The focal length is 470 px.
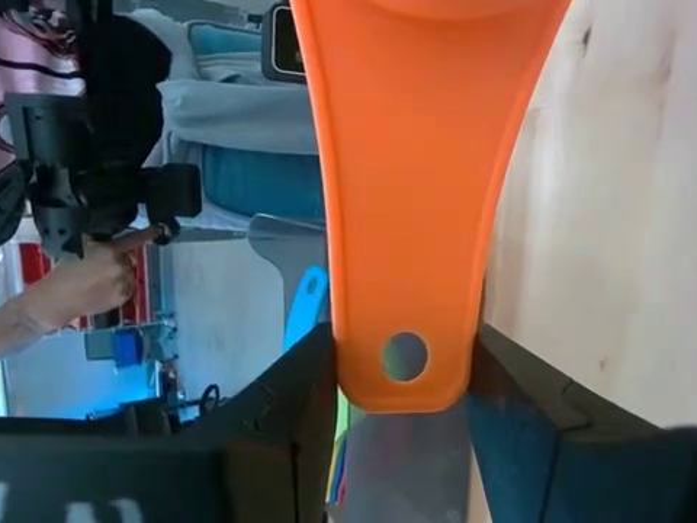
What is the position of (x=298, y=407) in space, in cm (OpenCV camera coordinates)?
(-0.7, 2.1, 6.9)

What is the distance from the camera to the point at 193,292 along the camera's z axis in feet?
12.473

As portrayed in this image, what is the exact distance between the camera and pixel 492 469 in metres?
0.084

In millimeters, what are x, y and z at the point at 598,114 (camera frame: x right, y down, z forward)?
(98, -58, 186)

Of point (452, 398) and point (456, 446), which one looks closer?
point (452, 398)

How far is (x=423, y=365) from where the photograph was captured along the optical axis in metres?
0.097

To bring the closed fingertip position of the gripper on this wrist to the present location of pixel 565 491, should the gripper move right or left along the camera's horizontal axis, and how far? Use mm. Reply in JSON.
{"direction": "right", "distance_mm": 18}

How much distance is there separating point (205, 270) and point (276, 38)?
3.364 metres

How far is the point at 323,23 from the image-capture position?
71 mm

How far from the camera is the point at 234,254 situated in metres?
3.014

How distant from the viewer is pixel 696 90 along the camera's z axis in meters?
0.156

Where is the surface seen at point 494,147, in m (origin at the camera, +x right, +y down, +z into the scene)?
(0.024, -0.019, 0.079)

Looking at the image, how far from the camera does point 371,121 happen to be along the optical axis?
0.255ft

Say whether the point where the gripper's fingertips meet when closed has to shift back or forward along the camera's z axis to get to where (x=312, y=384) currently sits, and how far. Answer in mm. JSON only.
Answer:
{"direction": "back", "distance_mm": 32}

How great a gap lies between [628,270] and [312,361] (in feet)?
0.484

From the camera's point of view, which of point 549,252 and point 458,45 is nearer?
point 458,45

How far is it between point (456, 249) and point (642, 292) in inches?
4.97

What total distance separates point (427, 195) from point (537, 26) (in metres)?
0.030

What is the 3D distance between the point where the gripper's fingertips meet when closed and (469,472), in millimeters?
187

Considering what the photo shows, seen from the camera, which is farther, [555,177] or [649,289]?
[555,177]

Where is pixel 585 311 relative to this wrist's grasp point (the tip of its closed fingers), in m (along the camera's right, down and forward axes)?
(0.088, 0.001, 0.086)

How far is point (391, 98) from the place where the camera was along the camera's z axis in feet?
0.250

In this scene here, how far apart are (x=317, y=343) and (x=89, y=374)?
387.7 centimetres

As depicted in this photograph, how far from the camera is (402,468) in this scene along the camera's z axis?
23.2 centimetres

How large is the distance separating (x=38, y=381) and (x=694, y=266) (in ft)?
12.830

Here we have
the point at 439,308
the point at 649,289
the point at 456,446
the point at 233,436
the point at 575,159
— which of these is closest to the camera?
the point at 233,436

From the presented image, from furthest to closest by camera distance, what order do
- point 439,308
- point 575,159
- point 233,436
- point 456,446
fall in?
1. point 456,446
2. point 575,159
3. point 439,308
4. point 233,436
